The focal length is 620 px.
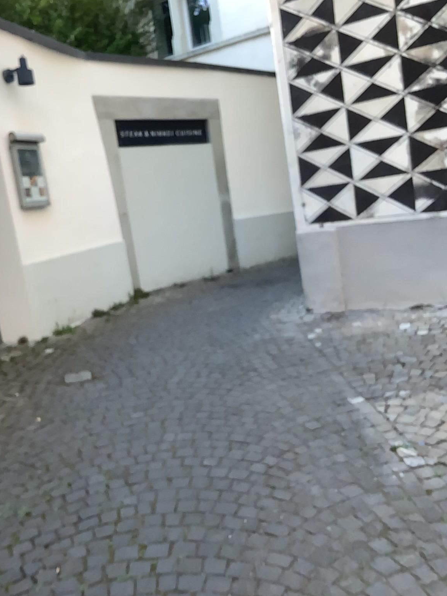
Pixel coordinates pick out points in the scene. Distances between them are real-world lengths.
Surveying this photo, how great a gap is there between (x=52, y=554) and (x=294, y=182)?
3410mm

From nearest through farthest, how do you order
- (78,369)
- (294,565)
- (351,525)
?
(294,565)
(351,525)
(78,369)

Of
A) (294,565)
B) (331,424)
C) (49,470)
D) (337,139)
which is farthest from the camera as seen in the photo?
(337,139)

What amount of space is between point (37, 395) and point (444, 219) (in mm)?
2867

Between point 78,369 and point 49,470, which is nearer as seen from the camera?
point 49,470

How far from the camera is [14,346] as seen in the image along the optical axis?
15.8ft

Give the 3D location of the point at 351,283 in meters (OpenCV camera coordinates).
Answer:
(0.97, -0.11, 4.71)

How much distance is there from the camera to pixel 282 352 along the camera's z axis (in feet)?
13.5

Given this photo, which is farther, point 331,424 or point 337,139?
point 337,139

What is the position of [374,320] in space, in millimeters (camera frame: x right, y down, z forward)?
(1058, 158, 4382)

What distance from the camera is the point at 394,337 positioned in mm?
3969

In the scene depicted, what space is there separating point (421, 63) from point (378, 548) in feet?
10.4

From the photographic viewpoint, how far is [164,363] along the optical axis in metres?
4.11

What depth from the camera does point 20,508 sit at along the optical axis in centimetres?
246

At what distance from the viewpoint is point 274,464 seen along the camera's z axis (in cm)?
264

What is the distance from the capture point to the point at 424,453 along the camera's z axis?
259 cm

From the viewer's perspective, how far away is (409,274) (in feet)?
14.6

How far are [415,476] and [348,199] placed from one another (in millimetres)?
2573

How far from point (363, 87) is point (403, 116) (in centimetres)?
36

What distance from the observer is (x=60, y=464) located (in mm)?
2798

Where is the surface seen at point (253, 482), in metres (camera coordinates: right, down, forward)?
(0.12, 0.73, 2.51)

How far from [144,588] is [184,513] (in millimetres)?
410
